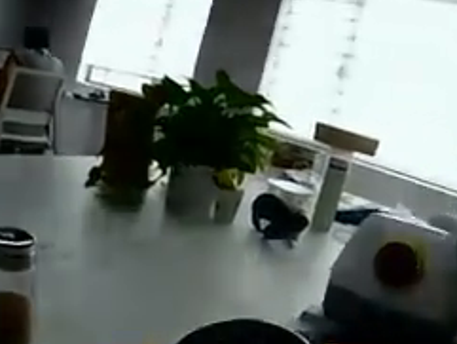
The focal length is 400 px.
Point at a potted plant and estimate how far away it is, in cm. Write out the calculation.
Pixel: (215, 126)
Edge pixels: (155, 152), (267, 134)
Size in the image = √((267 − 155)² + (152 − 134)²) = 113 px
True size ≈ 29.3 cm
Depth = focal length × true size / size in the image = 400 × 29.3 / 113 = 103.7 cm
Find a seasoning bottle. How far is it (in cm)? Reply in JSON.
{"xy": [8, 244], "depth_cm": 33.4}
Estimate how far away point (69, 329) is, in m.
0.43
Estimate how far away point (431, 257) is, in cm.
18.1
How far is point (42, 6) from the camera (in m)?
4.52
